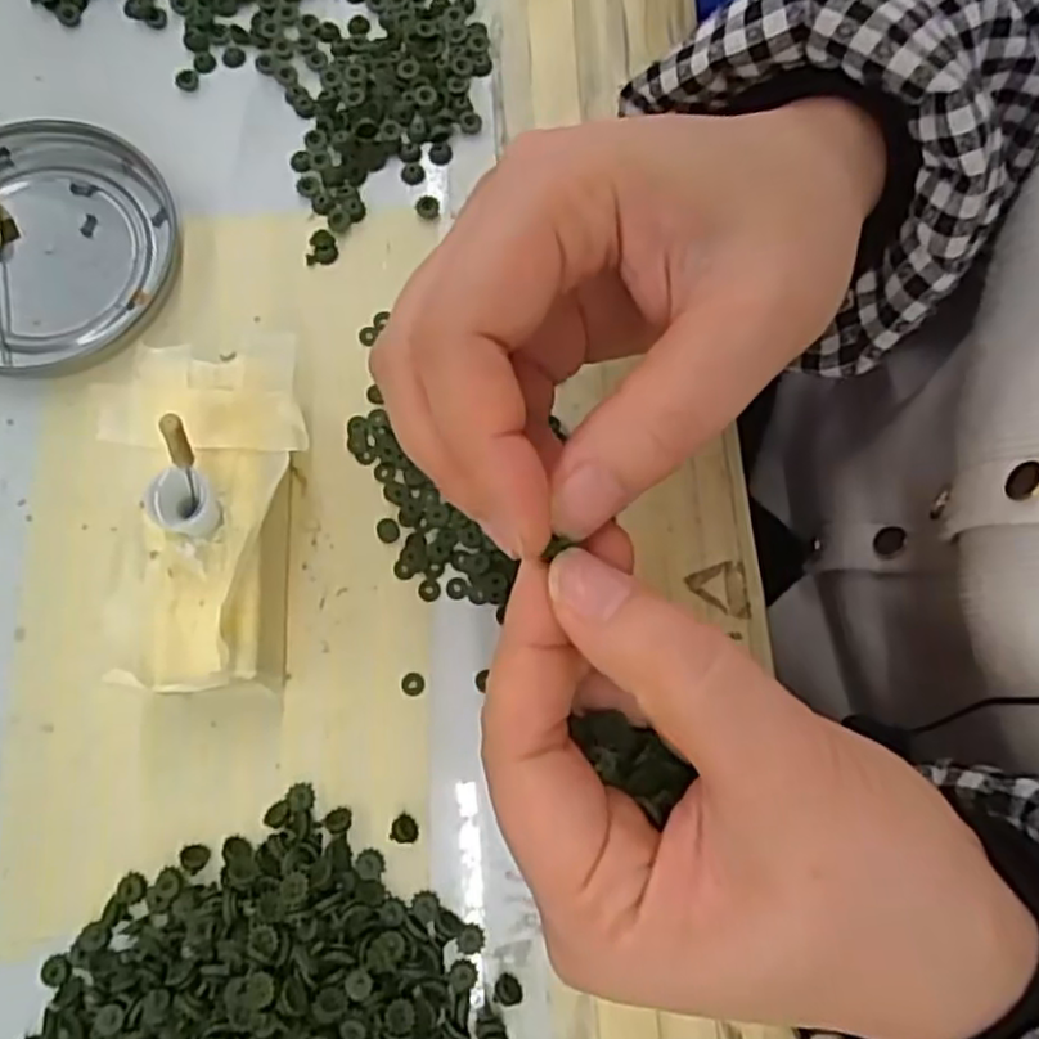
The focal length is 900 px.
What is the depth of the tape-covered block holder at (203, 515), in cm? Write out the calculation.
Edges: (189, 348), (214, 691)
Real size ≈ 8.8 cm
Size in pixels = √((214 − 189)² + (691 − 348)²) = 344 px
Distance = focal length × real size / size in pixels = 900 × 8.8 / 344 = 23.0 cm
